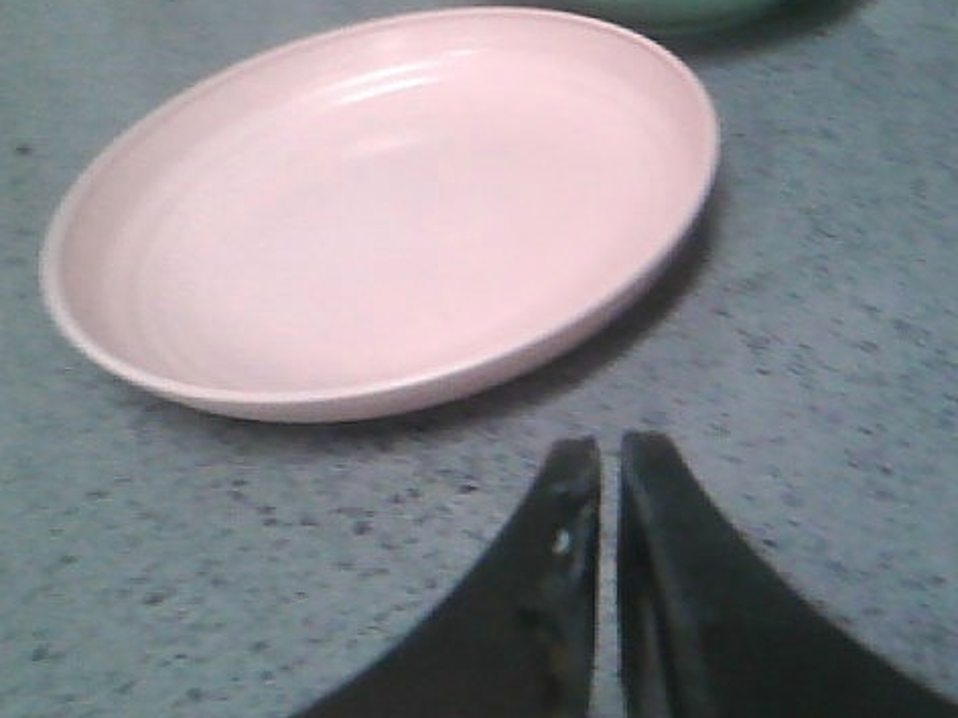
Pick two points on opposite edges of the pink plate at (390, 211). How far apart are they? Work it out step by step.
True span ≈ 18.9 cm
Edges: (49, 305), (714, 130)
Span in the image = sqrt((714 - 49)^2 + (305 - 130)^2) = 688 px
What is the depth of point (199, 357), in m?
0.269
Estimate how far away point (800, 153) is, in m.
0.325
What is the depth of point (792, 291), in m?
0.273
